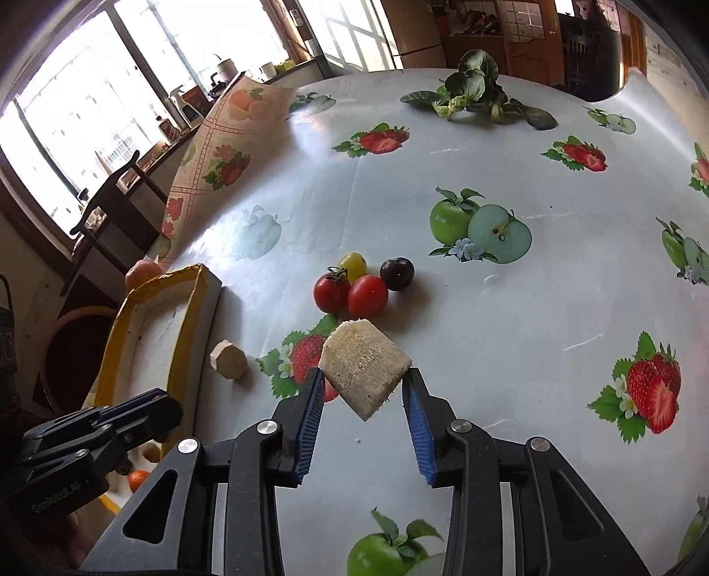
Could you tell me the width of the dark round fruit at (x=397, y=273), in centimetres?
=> approximately 2.6 centimetres
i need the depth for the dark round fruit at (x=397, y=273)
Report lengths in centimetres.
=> approximately 19.9 centimetres
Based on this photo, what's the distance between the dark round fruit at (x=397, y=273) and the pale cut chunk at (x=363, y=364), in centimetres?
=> approximately 10.1 centimetres
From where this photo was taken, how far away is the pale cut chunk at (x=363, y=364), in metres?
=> approximately 0.114 metres
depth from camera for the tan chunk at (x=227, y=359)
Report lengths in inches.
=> approximately 8.1 inches
